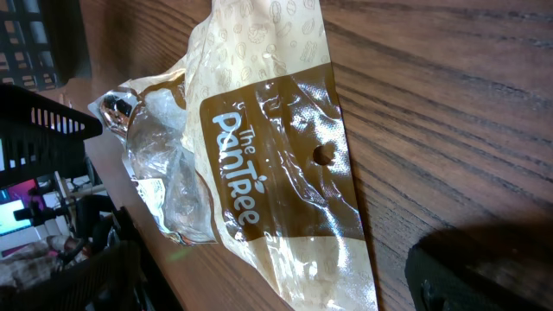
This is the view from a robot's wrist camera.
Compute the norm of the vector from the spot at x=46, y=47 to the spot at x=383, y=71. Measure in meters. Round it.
about 0.45 m
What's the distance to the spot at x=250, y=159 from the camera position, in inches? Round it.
about 5 in
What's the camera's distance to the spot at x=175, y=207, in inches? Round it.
about 7 in
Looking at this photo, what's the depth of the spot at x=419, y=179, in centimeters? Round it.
about 9 cm
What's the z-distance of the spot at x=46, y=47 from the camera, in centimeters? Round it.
about 37 cm
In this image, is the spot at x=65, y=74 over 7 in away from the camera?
yes
